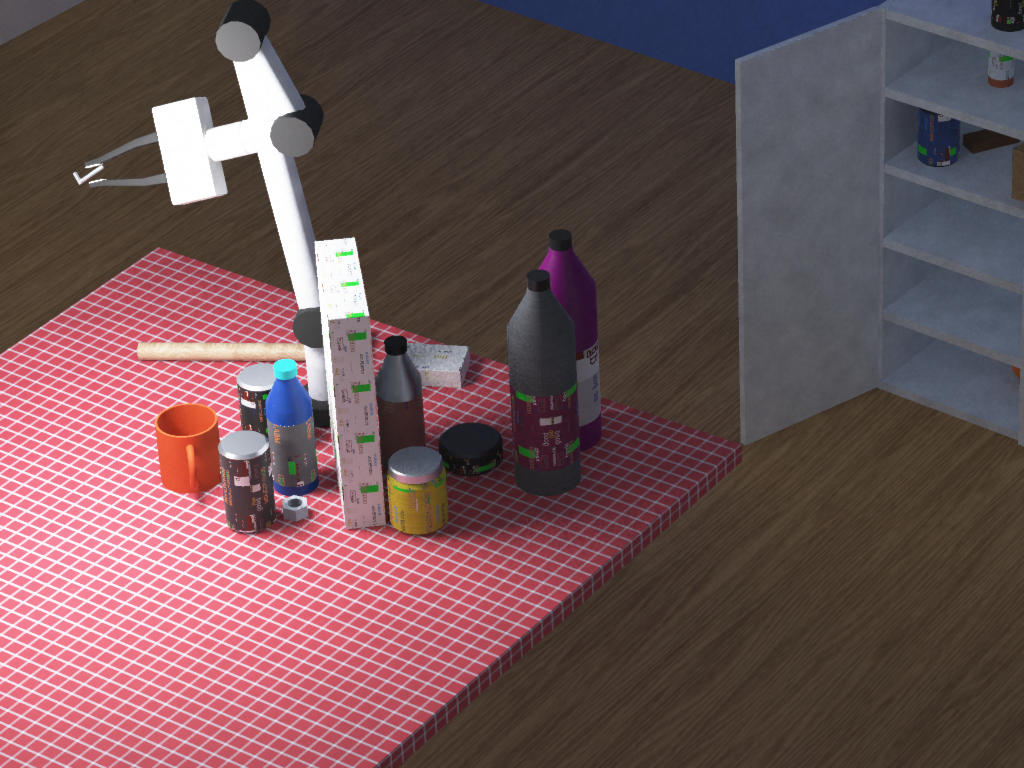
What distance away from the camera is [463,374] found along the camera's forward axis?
5038mm

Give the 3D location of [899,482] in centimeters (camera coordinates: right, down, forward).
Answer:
(67.9, 17.3, 640.9)

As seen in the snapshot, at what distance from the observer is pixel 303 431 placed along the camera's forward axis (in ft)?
15.662

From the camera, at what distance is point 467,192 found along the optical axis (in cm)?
735.0

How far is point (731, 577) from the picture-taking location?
243.78 inches

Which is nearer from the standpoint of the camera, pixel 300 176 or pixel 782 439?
pixel 782 439

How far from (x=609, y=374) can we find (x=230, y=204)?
101.9 centimetres

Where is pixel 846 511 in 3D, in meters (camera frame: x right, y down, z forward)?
(0.580, 0.221, 6.341)

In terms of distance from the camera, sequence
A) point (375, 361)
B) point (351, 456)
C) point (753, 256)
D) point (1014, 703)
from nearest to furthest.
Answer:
point (351, 456), point (375, 361), point (1014, 703), point (753, 256)

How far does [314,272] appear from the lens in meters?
4.849

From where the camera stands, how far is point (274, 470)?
481.5 centimetres

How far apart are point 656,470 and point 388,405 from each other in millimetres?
365

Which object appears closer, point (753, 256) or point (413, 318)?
point (753, 256)

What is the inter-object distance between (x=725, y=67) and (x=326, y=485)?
3033 mm

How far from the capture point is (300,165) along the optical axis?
24.530 ft

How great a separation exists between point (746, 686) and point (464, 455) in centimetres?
126.0

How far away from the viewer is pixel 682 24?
25.283 ft
